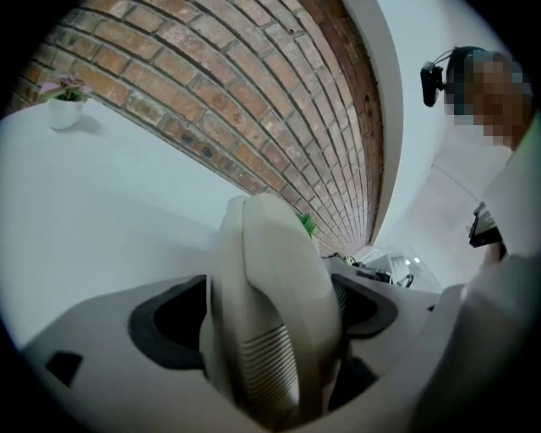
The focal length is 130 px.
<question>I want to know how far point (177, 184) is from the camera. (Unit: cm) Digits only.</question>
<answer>19.9</answer>
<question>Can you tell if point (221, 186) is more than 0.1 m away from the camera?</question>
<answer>yes</answer>
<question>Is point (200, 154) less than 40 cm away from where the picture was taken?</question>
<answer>yes</answer>
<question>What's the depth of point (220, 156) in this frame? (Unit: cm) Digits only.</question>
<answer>31.3</answer>
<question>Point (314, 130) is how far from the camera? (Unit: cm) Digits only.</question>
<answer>36.4</answer>
